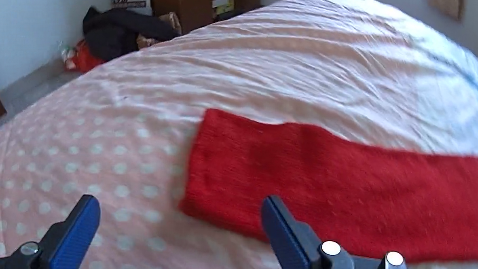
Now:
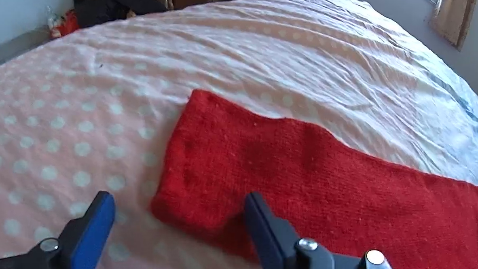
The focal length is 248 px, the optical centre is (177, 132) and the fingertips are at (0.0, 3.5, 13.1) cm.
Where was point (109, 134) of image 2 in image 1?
[141, 154]
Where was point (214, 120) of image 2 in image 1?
[224, 132]
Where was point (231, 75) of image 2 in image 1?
[236, 92]
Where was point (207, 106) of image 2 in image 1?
[218, 121]
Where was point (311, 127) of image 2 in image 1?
[309, 128]
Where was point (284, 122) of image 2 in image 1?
[285, 127]
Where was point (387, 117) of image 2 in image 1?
[386, 107]
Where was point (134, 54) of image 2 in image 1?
[152, 84]
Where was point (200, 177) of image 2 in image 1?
[218, 179]
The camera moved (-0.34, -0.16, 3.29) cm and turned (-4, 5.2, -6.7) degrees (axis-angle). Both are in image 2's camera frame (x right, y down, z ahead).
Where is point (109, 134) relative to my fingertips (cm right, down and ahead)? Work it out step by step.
Match in image 1: (141, 154)
Lens distortion: small
Without the rotation = (141, 154) rotated by (4, -5.2, 6.7) degrees = (116, 131)
Disparity in x = 116 - 109 = 7 px, too small to triangulate
Depth by eye ≈ 14.8 cm
Right of the camera = (x - centre x) × depth / focal length = (109 - 177) × 14.8 / 248 = -4.1 cm
Down from the camera = (y - centre y) × depth / focal length = (134 - 132) × 14.8 / 248 = 0.1 cm
From the fingertips = (right, down, depth) - fingertips = (-4.1, 0.1, 14.8) - (0.0, 3.5, 13.1) = (-4.1, -3.4, 1.7) cm
Would the fingertips close on that exact spot? no
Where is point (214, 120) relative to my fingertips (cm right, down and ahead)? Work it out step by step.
Match in image 1: (224, 132)
Lens distortion: small
Without the rotation = (224, 132) rotated by (4, -5.2, 6.7) degrees = (202, 119)
Disparity in x = 202 - 214 = -12 px
Pixels from centre = 202 - 177 = 25 px
Depth = (focal length × move right - pixels from centre × move ahead) / disparity = (248 × (-0.34) - 25 × 3.29) / (-12) = (-84.32 - 82.25) / (-12) = -166.57 / (-12) = 13.9 cm
Right of the camera = (x - centre x) × depth / focal length = (214 - 177) × 13.9 / 248 = 2.1 cm
Down from the camera = (y - centre y) × depth / focal length = (120 - 132) × 13.9 / 248 = -0.7 cm
From the fingertips = (right, down, depth) - fingertips = (2.1, -0.7, 13.9) - (0.0, 3.5, 13.1) = (2.1, -4.2, 0.8) cm
Would the fingertips close on that exact spot? no
